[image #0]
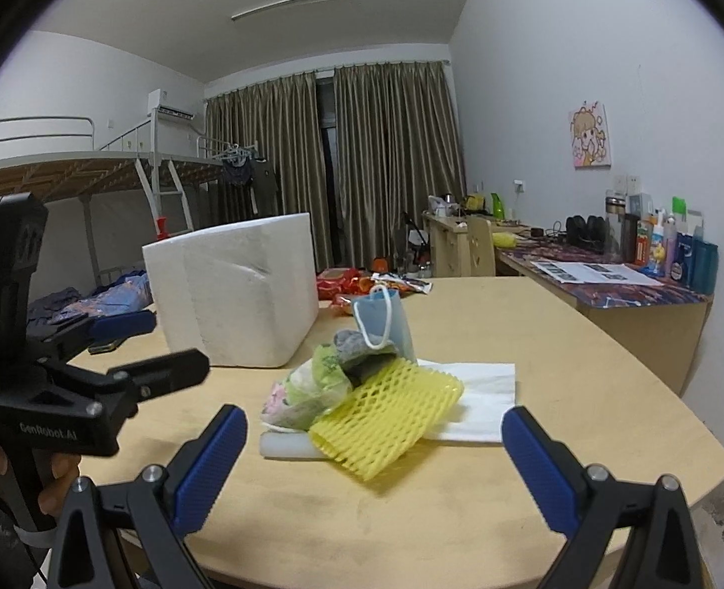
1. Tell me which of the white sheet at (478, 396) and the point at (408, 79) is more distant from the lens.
point at (408, 79)
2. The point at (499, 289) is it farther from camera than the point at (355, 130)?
nope
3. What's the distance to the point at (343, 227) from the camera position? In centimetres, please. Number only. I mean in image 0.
376
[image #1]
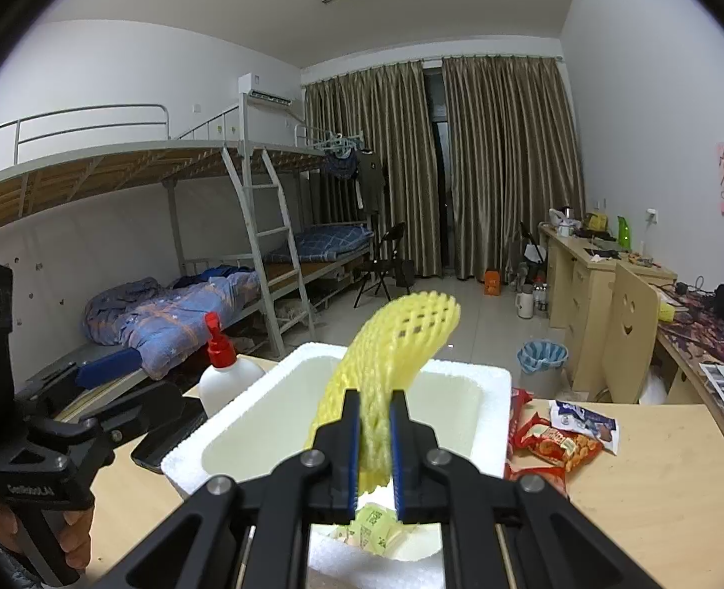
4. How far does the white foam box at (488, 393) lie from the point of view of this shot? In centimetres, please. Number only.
18
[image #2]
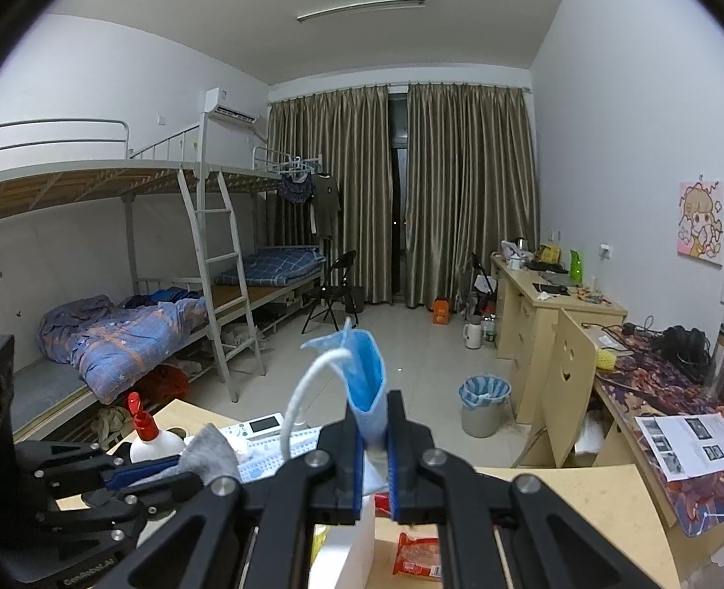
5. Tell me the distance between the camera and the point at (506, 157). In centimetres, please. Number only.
291
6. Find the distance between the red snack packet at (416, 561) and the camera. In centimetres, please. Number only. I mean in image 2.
23
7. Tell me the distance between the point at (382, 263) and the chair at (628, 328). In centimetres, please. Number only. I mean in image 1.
248
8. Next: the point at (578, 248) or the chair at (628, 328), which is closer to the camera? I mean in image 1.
chair at (628, 328)
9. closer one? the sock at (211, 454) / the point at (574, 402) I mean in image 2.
sock at (211, 454)
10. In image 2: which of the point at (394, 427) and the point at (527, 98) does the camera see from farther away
point at (527, 98)
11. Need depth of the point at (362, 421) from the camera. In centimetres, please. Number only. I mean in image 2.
9
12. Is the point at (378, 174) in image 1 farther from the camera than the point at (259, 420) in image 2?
yep
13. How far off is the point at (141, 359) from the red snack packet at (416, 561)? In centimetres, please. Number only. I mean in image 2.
141
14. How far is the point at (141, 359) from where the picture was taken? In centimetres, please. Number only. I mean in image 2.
113
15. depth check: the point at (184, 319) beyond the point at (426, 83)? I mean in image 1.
nope
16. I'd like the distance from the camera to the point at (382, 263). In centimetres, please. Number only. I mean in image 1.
302
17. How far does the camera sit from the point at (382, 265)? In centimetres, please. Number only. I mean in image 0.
341
